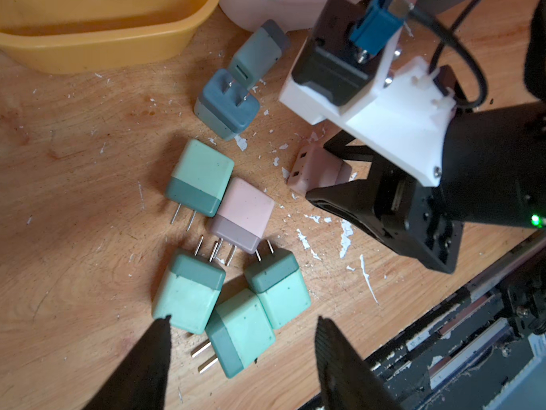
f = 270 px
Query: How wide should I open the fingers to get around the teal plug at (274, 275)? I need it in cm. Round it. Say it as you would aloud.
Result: Four centimetres
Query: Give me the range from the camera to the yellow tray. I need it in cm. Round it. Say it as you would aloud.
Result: Twenty centimetres
